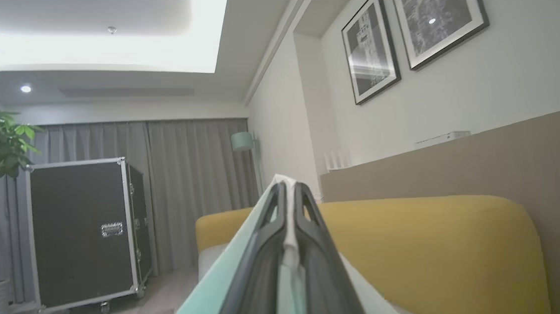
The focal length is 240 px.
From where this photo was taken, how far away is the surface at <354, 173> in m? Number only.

1.54

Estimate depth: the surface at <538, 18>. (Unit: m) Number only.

0.87

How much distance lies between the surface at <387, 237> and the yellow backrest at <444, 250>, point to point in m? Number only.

0.22

